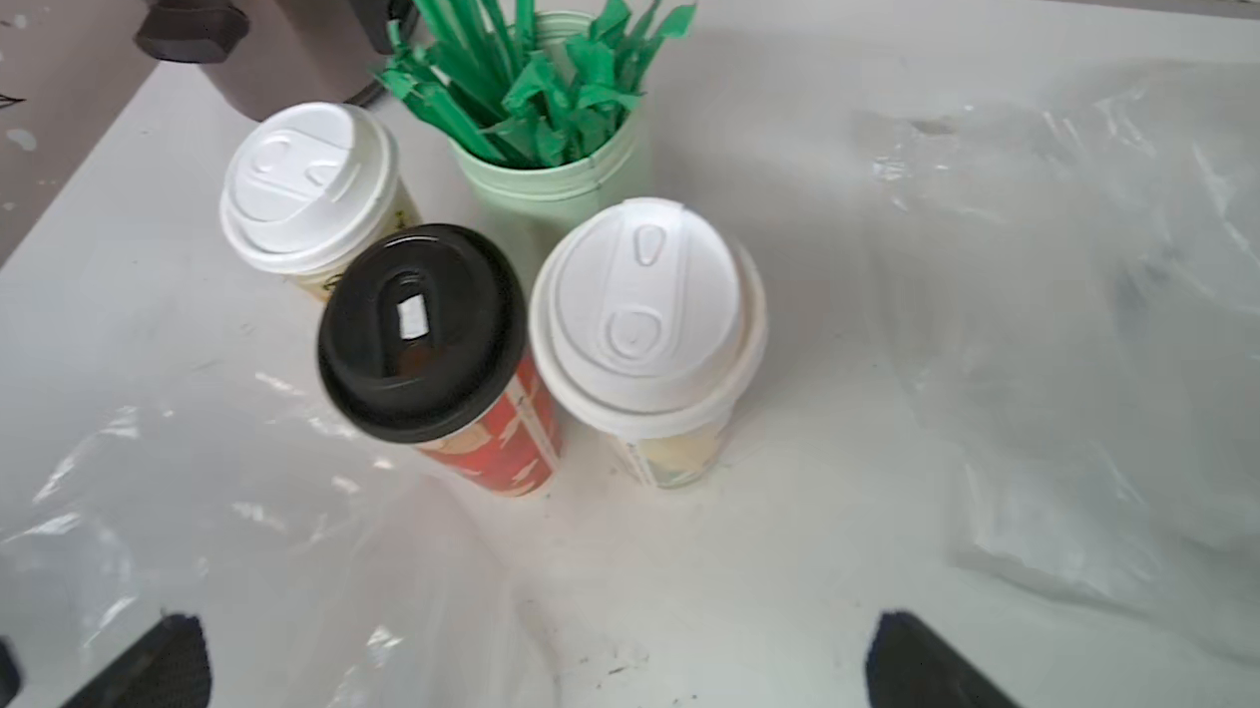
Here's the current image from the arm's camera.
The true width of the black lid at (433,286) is 86 mm.
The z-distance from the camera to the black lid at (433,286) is 269 mm.
